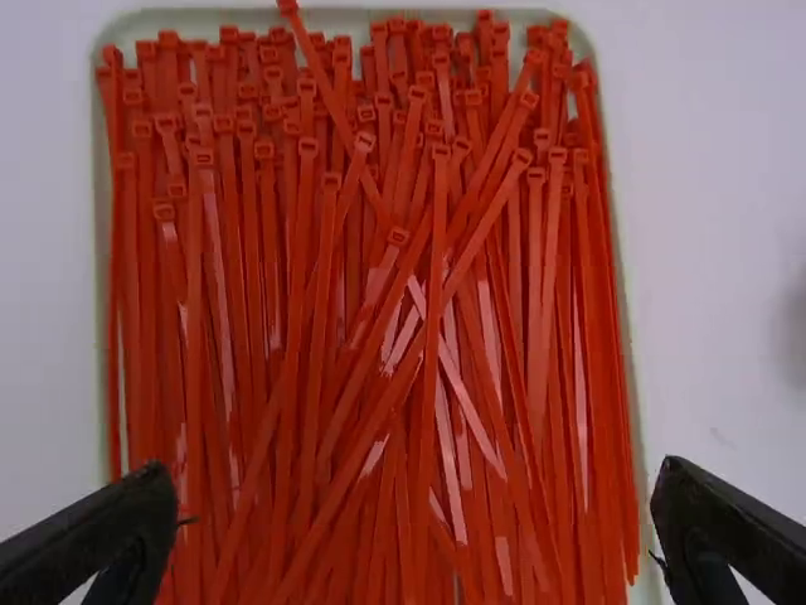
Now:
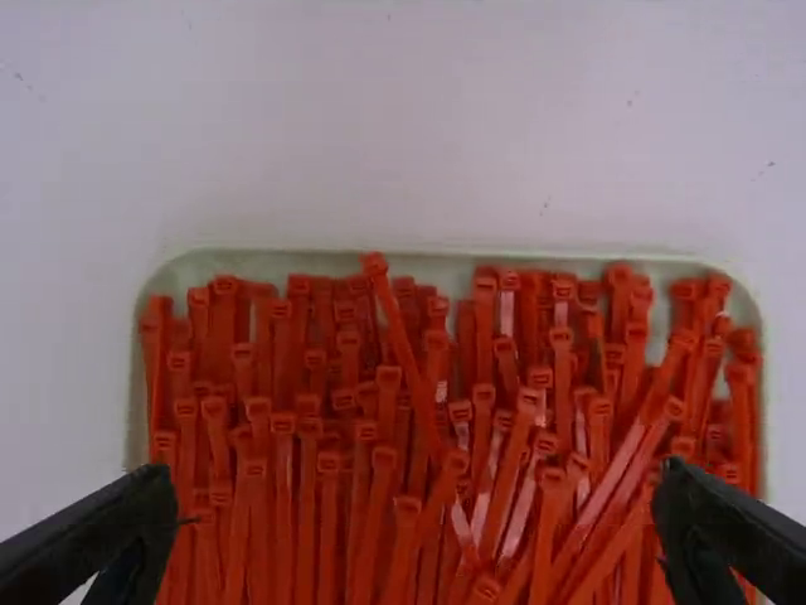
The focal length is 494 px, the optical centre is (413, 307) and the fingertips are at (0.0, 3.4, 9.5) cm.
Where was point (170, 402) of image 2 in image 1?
[128, 130]
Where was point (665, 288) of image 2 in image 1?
[521, 33]
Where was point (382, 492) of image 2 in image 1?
[309, 174]
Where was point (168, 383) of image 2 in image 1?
[125, 116]
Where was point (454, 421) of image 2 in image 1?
[362, 121]
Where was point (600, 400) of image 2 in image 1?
[472, 92]
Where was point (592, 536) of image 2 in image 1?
[480, 197]
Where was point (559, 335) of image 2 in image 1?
[439, 59]
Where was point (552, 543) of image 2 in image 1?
[449, 207]
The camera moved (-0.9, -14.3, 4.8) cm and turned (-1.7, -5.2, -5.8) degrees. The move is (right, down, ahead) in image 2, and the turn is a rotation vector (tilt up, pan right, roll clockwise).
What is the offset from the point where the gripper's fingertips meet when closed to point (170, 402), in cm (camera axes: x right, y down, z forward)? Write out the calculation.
Match in image 1: (128, 130)
Lens distortion: small
Corrected for the turn = (128, 130) rotated by (1.7, 5.2, 5.8) degrees = (201, 97)
Disparity in y = 97 - 402 = -305 px
Pixels from centre = 97 - 307 = -210 px
Depth = (focal length * move down - pixels from centre * move ahead) / disparity = (494 * (-14.3) - (-210) * 4.8) / (-305) = (-7064.2 - (-1008)) / (-305) = -6056.2 / (-305) = 19.9 cm
Right of the camera ≈ -9.9 cm
Down from the camera ≈ 3.9 cm
From the fingertips = (right, down, depth) - fingertips = (-9.9, 3.9, 19.9) - (0.0, 3.4, 9.5) = (-9.9, 0.5, 10.4) cm
Between the fingers? no
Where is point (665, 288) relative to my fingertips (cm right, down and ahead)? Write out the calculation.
Match in image 1: (521, 33)
Lens distortion: small
Corrected for the turn = (521, 33) rotated by (1.7, 5.2, 5.8) degrees = (601, 21)
Disparity in y = 21 - 288 = -267 px
Pixels from centre = 21 - 307 = -286 px
Depth = (focal length * move down - pixels from centre * move ahead) / disparity = (494 * (-14.3) - (-286) * 4.8) / (-267) = (-7064.2 - (-1372.8)) / (-267) = -5691.4 / (-267) = 21.3 cm
Right of the camera = (x - centre x) * depth / focal length = (665 - 413) * 21.3 / 494 = 10.9 cm
Down from the camera = (y - centre y) * depth / focal length = (288 - 307) * 21.3 / 494 = -0.8 cm
From the fingertips = (right, down, depth) - fingertips = (10.9, -0.8, 21.3) - (0.0, 3.4, 9.5) = (10.9, -4.2, 11.8) cm
Between the fingers? no
